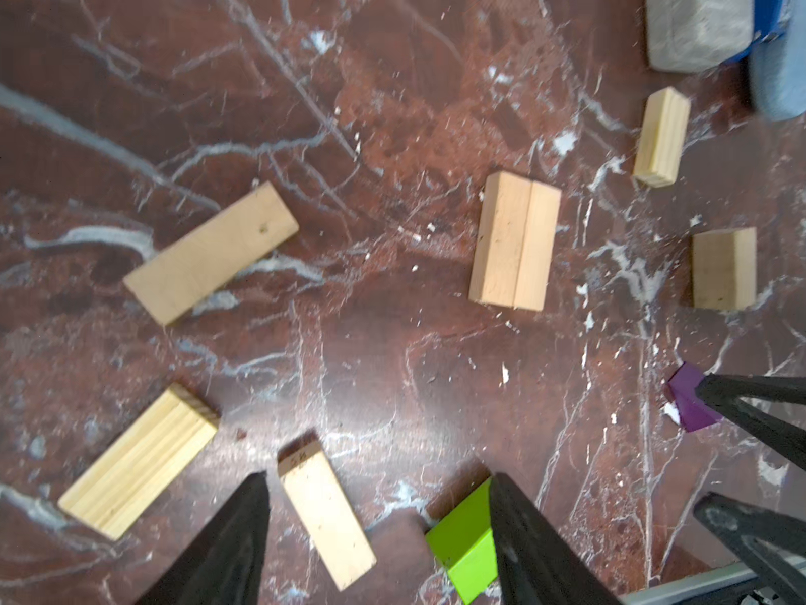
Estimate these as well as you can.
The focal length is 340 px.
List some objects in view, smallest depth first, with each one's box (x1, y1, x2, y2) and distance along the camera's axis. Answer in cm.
1. wooden block: [58, 384, 219, 540]; 15.0 cm
2. wooden block: [123, 183, 299, 325]; 15.6 cm
3. wooden block: [278, 441, 376, 590]; 18.0 cm
4. green block: [426, 479, 498, 605]; 20.6 cm
5. wooden block: [469, 172, 562, 311]; 21.3 cm
6. wooden block: [634, 87, 691, 188]; 25.4 cm
7. wooden block: [692, 227, 757, 310]; 27.9 cm

